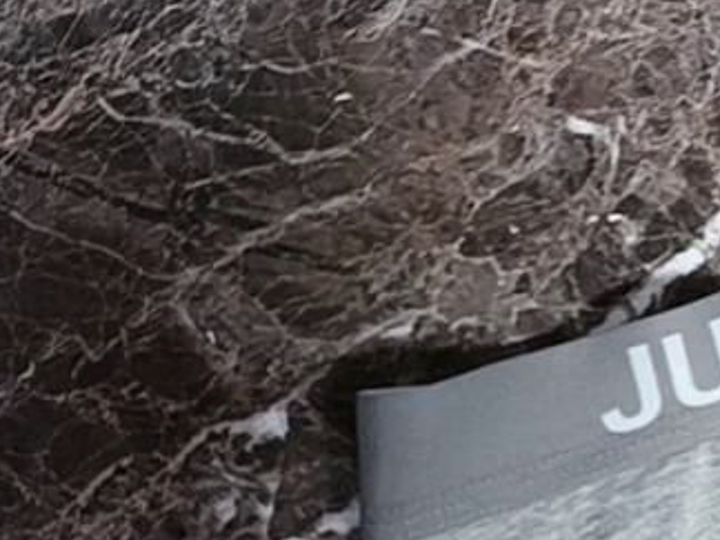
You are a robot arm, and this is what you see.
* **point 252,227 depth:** 15.0 centimetres
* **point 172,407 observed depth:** 14.4 centimetres
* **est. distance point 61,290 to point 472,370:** 8.5 centimetres
